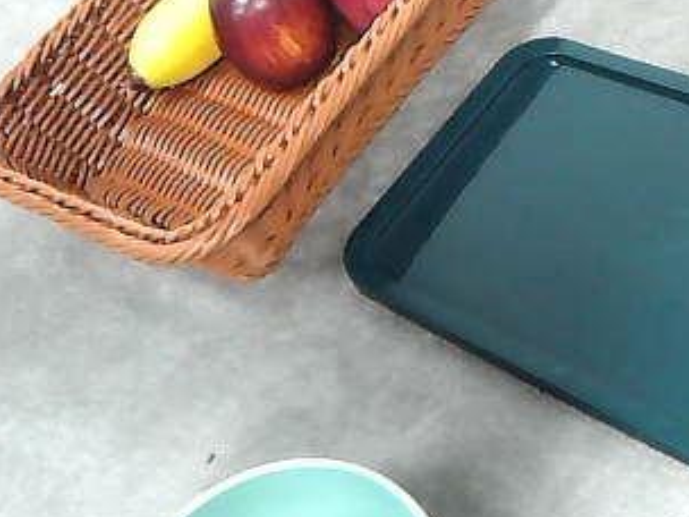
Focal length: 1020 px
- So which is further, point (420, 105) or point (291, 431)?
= point (420, 105)
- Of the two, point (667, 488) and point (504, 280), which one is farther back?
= point (504, 280)
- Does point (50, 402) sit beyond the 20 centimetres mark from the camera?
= Yes.
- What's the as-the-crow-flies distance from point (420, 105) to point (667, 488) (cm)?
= 24.8
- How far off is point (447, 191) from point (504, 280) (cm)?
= 6.2
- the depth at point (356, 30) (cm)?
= 52.6
